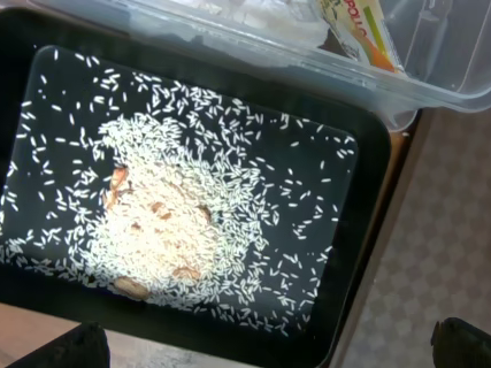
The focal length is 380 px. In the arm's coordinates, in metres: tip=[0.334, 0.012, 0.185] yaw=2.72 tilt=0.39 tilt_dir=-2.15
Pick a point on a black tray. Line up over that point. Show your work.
Black tray: pixel (18, 30)
Where the gripper would land: (249, 233)
Offset right in the picture ≈ -0.154 m
Offset up in the picture ≈ 0.137 m
Picture right, in the arm's axes = (cos(yaw), sin(yaw)) = (cos(2.72), sin(2.72)) = (-0.912, 0.409)
Picture up, in the arm's axes = (-sin(yaw), cos(yaw)) = (-0.409, -0.912)
Move = offset right · picture right + offset up · picture up = -0.154 · (-0.912, 0.409) + 0.137 · (-0.409, -0.912) = (0.084, -0.188) m
New position = tip + move = (0.334, 0.012) + (0.084, -0.188) = (0.418, -0.176) m
Length of the move = √(0.084² + (-0.188)²) = 0.206 m
Lined up before moving (within 0.02 m)? 0.206 ≥ 0.02, so no
